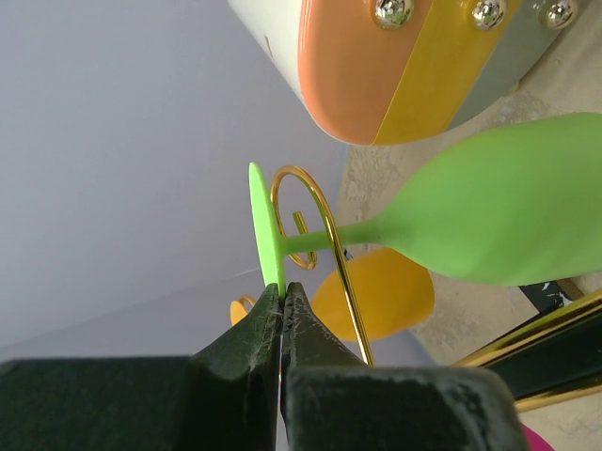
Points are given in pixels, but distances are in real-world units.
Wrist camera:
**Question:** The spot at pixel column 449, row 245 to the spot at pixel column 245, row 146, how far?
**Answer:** 445 millimetres

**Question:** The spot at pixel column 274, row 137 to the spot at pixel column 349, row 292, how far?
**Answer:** 440 millimetres

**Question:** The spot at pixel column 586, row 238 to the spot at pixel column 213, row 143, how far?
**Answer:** 463 millimetres

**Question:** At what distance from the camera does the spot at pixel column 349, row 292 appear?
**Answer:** 158 millimetres

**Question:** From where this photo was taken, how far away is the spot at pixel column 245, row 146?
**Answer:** 546 millimetres

